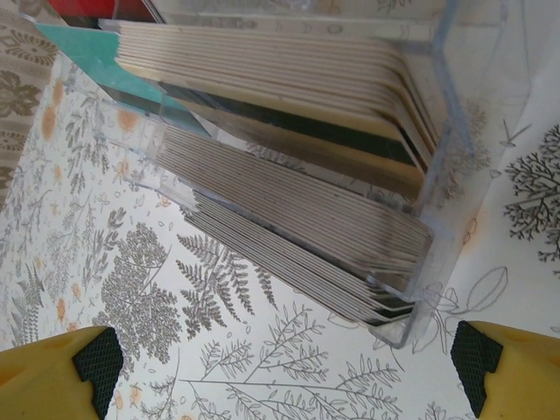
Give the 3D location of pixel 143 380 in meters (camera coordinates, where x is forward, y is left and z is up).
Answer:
(0.265, 0.109, -0.133)

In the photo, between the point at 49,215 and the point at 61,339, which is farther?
the point at 49,215

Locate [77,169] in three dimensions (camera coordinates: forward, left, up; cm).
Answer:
(34.1, 20.6, 4.1)

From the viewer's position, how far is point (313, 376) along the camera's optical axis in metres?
0.171

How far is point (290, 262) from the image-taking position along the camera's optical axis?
112 millimetres

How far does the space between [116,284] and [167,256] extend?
0.261ft

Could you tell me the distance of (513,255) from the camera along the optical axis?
12.1 centimetres

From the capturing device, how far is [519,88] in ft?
0.396

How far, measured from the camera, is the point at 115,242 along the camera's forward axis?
0.293 meters

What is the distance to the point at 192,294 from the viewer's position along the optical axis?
0.751 feet

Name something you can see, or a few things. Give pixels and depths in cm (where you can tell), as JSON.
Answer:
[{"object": "clear tray", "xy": [442, 131]}, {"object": "credit cards", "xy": [289, 219], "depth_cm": 8.6}]

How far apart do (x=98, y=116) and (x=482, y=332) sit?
0.341 m

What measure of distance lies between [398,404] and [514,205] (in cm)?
9.4

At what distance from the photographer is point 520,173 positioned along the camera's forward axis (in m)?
0.120

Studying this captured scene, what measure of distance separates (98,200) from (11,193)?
0.852ft

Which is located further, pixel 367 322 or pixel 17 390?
pixel 367 322

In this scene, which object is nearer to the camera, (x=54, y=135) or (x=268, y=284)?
(x=268, y=284)

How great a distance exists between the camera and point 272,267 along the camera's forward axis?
0.382ft
